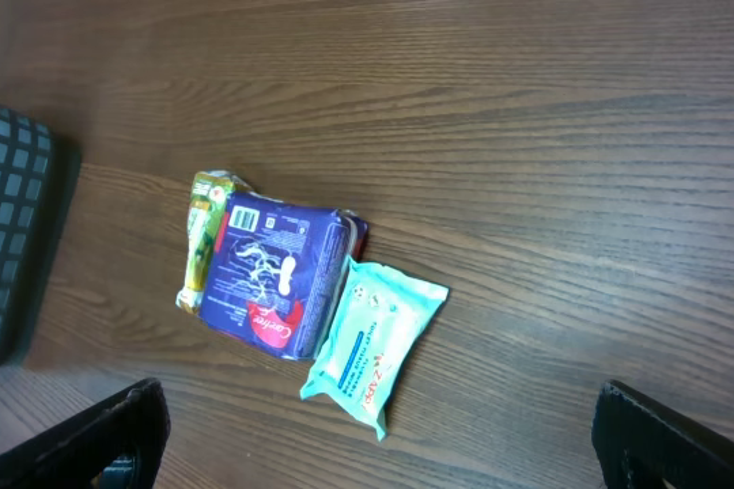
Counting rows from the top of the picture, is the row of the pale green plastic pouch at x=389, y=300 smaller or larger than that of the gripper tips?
The row number is smaller for the pale green plastic pouch at x=389, y=300.
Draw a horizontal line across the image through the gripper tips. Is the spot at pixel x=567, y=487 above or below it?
The spot at pixel x=567, y=487 appears below the gripper tips in the image.
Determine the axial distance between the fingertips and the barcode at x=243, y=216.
The along-axis distance from the fingertips to the barcode at x=243, y=216 works out to 28.6 centimeters.
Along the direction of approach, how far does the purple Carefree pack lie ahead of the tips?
The gripper's remaining advance to be level with the purple Carefree pack is 25.2 centimeters.
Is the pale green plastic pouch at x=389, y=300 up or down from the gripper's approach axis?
For pointing at the pale green plastic pouch at x=389, y=300, the required vertical shift in the tool frame is down.
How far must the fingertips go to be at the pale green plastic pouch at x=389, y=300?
The gap between the jaw tips and the pale green plastic pouch is about 24.9 centimeters.
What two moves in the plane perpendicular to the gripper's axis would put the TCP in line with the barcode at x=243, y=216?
The alignment correction needed for the barcode at x=243, y=216 in the gripper's frame is 11.9 centimeters to the left and 6.8 centimeters down.
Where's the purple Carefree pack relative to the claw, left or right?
The purple Carefree pack is positioned to the gripper's left.
